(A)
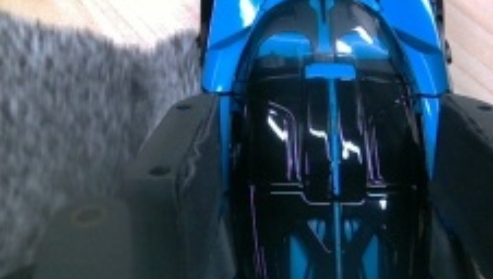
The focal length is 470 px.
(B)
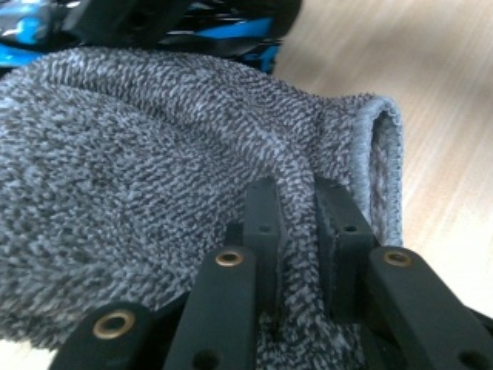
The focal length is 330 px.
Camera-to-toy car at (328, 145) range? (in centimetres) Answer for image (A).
8.4
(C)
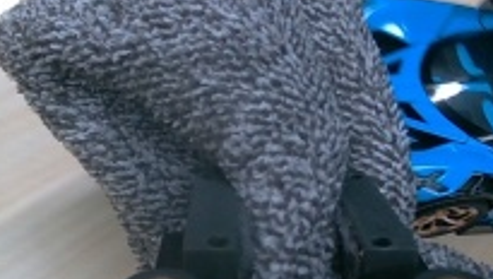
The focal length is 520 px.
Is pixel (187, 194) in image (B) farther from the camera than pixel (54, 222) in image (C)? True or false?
false
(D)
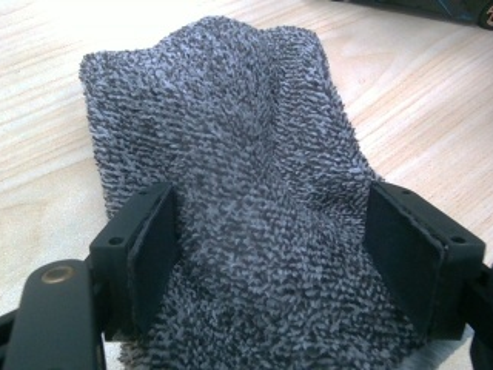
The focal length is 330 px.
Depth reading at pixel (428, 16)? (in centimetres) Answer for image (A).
10.9
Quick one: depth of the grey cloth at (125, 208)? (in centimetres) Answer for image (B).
9.0
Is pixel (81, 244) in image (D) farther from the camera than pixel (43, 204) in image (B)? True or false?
true
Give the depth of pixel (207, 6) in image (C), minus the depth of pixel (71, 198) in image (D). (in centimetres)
-2.3
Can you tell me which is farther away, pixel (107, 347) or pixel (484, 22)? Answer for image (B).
pixel (484, 22)
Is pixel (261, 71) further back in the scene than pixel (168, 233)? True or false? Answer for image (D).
true
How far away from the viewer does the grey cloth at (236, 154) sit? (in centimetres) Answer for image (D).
9.6
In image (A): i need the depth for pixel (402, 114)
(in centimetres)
8.8
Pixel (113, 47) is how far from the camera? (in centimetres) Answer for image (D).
15.7
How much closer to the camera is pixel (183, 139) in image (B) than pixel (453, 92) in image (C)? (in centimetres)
3.7
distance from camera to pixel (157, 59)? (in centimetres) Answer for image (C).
9.5
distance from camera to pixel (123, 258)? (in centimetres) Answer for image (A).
5.9
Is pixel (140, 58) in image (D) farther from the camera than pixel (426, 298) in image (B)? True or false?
true
